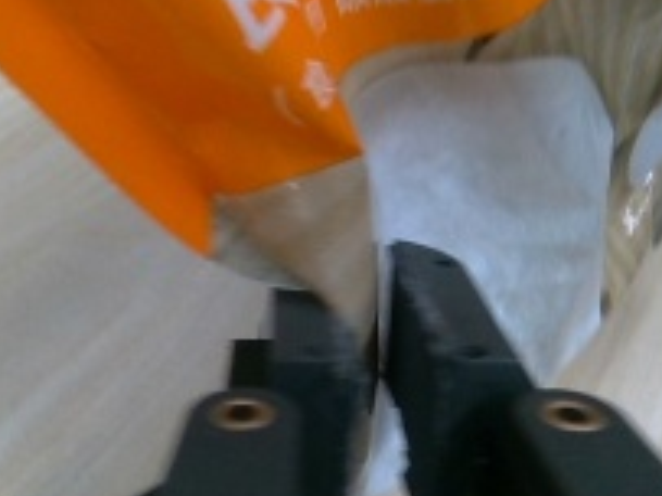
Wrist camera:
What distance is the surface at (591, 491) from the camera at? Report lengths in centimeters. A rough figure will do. Approx. 6cm.
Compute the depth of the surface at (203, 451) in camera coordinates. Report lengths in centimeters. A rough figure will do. Approx. 6cm.
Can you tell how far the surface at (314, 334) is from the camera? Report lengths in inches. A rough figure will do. Approx. 3in.
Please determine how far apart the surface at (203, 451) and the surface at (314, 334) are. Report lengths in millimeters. Approx. 24mm.
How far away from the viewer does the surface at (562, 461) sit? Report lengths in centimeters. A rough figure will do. Approx. 6cm.
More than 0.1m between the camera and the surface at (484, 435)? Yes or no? No.
